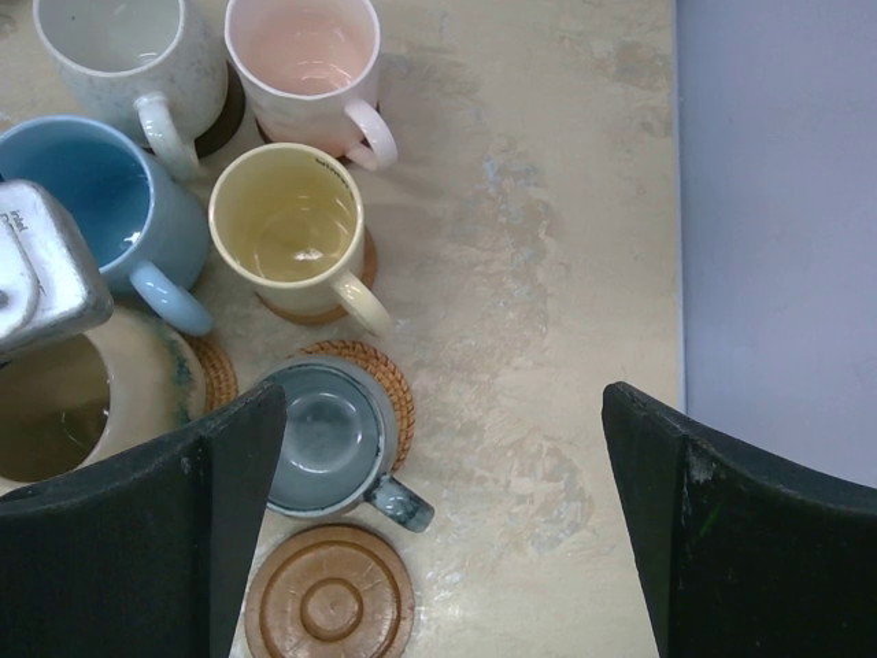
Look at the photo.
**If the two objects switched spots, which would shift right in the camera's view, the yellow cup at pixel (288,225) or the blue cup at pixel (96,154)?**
the blue cup

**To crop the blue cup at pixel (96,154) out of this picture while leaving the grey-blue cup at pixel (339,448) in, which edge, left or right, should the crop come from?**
left

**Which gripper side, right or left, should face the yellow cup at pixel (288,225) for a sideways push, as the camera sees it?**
left

